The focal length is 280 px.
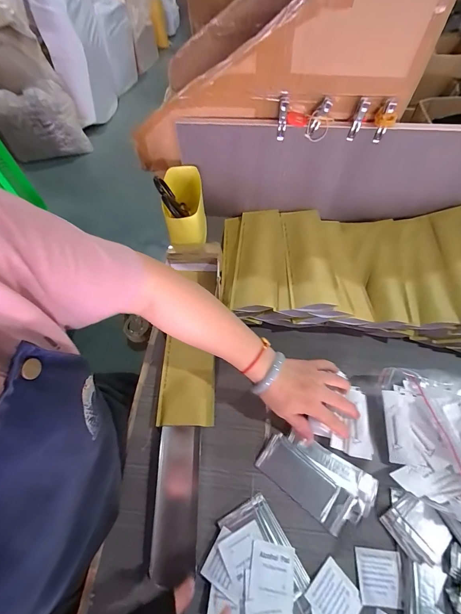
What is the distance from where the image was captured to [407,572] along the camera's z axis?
323 mm

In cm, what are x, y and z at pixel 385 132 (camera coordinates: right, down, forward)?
(26.0, -29.4, 47.6)

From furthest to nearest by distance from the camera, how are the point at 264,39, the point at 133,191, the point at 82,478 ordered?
the point at 133,191
the point at 264,39
the point at 82,478

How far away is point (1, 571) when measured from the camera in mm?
180

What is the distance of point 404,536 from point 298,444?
0.489 feet

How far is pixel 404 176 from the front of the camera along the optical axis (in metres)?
0.51

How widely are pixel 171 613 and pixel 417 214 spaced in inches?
28.54

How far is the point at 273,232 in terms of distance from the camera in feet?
1.94

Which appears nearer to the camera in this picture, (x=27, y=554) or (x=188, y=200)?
(x=27, y=554)

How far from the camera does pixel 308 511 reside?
35.9 cm

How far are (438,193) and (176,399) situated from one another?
593 mm

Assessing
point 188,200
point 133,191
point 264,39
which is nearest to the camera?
point 264,39

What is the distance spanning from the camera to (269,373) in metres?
0.39

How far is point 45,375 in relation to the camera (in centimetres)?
22.5

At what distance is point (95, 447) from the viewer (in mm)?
276

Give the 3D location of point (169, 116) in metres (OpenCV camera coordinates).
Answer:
(-0.106, -0.332, 0.493)

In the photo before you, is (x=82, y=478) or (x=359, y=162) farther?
(x=359, y=162)

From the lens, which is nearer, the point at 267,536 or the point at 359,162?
the point at 267,536

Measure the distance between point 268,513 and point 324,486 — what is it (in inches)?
3.16

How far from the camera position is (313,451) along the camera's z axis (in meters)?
0.40

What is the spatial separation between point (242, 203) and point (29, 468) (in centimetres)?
57.2

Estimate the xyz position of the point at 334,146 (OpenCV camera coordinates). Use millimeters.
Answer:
(181, -281, 493)

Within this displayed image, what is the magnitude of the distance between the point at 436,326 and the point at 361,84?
401 millimetres
